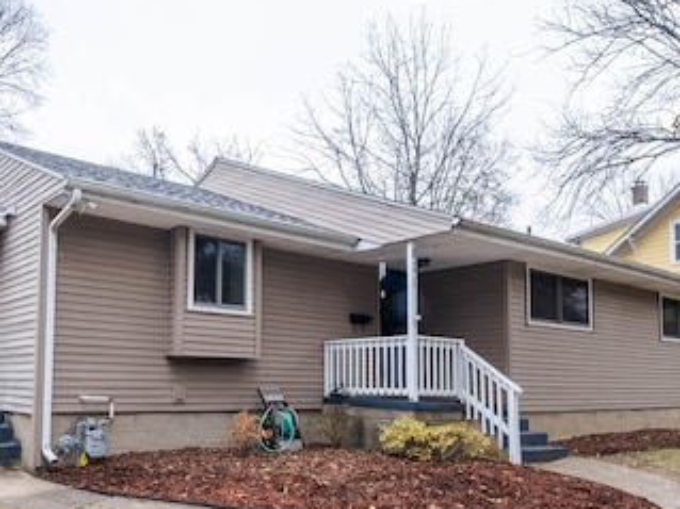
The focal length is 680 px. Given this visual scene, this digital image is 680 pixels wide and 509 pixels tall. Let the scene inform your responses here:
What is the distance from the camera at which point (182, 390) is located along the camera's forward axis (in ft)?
28.3

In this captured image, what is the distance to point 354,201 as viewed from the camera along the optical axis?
10.2m

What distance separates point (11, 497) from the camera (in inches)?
235

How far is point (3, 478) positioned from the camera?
270 inches

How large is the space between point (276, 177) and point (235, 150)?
50.6 feet

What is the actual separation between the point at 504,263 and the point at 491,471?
420 centimetres

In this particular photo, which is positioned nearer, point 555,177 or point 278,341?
point 278,341

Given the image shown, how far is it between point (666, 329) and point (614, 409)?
108 inches

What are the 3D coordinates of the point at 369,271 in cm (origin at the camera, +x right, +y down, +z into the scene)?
(47, 30, 1121)

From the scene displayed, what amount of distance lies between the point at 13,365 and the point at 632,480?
25.0 feet

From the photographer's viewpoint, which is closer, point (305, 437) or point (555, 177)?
point (305, 437)

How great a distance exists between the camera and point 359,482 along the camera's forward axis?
6.59m

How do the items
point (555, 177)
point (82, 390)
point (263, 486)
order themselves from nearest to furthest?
point (263, 486)
point (82, 390)
point (555, 177)

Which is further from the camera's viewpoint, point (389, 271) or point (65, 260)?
point (389, 271)

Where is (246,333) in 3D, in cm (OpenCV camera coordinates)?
(-124, 105, 886)

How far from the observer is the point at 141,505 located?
227 inches

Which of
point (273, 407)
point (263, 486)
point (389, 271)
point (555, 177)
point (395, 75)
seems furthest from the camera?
point (395, 75)

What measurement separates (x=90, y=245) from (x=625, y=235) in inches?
740

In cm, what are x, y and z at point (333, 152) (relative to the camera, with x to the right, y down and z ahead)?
(-27, -350, 2412)

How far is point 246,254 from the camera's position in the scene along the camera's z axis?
29.9 feet

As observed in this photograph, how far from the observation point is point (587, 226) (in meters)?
25.2

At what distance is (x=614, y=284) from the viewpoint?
13.2 meters

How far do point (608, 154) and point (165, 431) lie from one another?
13.7m
